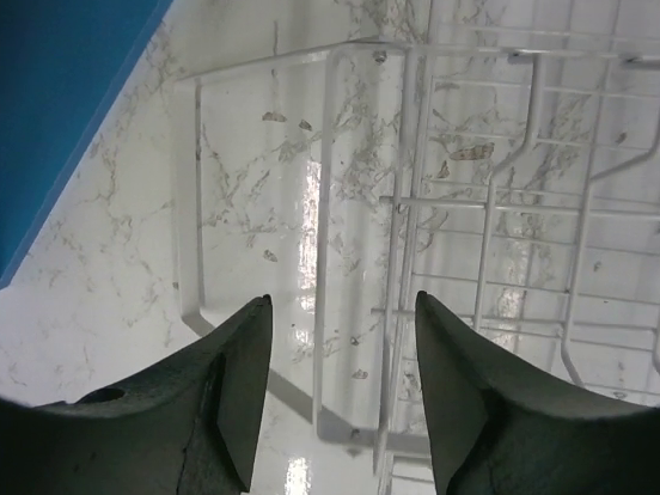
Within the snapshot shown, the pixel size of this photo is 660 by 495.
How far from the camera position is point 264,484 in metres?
0.363

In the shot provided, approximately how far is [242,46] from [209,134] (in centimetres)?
6.0

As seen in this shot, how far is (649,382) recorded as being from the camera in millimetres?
294

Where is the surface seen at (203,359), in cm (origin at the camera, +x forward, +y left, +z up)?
(9.4, 2.5, -2.2)

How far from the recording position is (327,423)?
13.46 inches

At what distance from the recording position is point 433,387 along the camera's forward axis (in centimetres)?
11.5

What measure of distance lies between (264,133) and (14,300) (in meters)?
0.240

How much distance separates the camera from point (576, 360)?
0.300 meters

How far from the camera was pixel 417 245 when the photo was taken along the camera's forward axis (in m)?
0.303

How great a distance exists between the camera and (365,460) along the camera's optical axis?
344 mm

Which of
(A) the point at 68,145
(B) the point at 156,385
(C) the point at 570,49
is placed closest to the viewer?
(B) the point at 156,385

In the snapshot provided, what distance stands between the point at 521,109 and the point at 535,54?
31 millimetres

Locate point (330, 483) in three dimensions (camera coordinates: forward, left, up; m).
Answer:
(0.353, -0.001, -0.179)

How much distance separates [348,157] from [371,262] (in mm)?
70

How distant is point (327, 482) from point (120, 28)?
34.5 centimetres

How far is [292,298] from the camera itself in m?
0.326

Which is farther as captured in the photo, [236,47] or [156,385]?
[236,47]

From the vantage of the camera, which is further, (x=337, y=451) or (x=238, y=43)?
(x=337, y=451)

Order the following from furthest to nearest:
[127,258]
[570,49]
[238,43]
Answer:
[127,258], [238,43], [570,49]

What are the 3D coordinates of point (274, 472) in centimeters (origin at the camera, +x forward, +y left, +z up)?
(35.9, 4.3, -17.3)

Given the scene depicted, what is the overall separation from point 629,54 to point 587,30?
0.090 ft

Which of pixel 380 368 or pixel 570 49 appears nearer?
pixel 570 49

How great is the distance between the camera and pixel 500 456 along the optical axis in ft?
0.215
